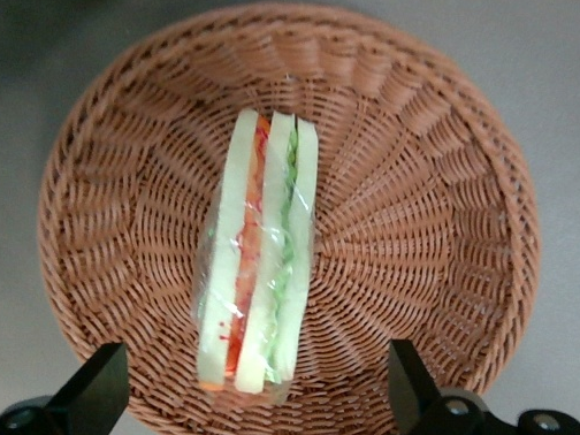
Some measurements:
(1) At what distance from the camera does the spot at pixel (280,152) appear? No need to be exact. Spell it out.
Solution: Two hundred forty-six millimetres.
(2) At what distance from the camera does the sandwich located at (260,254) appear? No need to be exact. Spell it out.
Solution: Two hundred nineteen millimetres.
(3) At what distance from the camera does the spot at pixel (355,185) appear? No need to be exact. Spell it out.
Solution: Two hundred eighty-three millimetres.
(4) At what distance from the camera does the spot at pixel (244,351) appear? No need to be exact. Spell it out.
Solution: Two hundred millimetres.
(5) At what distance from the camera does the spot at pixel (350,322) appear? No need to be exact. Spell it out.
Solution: Three hundred sixteen millimetres.
